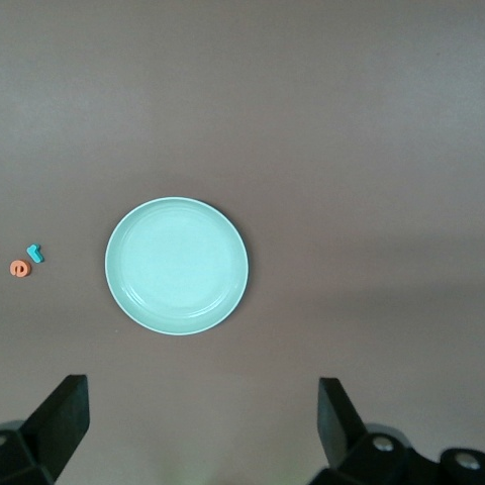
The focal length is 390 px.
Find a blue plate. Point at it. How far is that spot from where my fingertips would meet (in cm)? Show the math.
Where the fingertips would meet: pixel (207, 386), depth ≈ 16.4 cm
Blue plate: pixel (175, 257), depth ≈ 56.0 cm
Ahead = object depth - fingertip depth = 56.0 - 16.4 = 39.6 cm
Right of the fingertips ≈ -7.1 cm
Down from the fingertips ≈ -4.1 cm
Total distance = sqrt(ahead^2 + right^2 + down^2) = sqrt(39.6^2 + (-7.1)^2 + (-4.1)^2) = 40.4 cm
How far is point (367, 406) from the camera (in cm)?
60.8
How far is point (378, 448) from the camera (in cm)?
10.2
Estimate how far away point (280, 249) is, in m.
0.559
